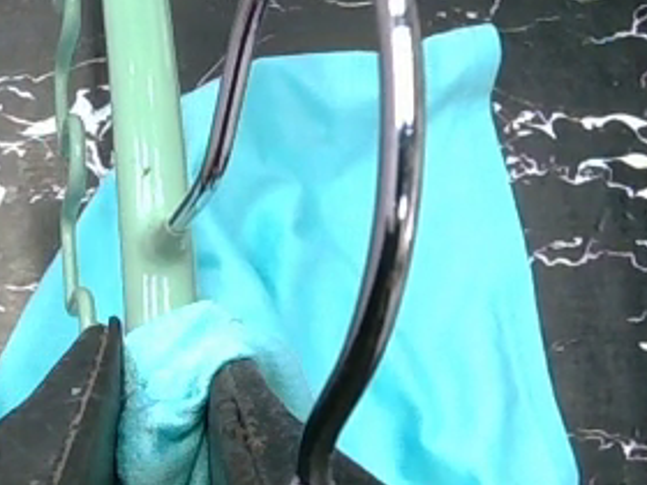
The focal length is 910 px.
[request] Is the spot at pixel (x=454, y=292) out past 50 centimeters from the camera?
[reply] No
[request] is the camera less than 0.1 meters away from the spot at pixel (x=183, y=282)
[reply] No
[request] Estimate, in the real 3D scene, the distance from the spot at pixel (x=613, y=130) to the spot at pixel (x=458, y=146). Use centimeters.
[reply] It's about 7.7 centimeters.
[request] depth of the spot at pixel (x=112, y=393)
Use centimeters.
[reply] Depth: 11.7 centimeters.
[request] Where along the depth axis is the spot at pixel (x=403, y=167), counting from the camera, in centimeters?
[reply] It's 8.8 centimeters away.
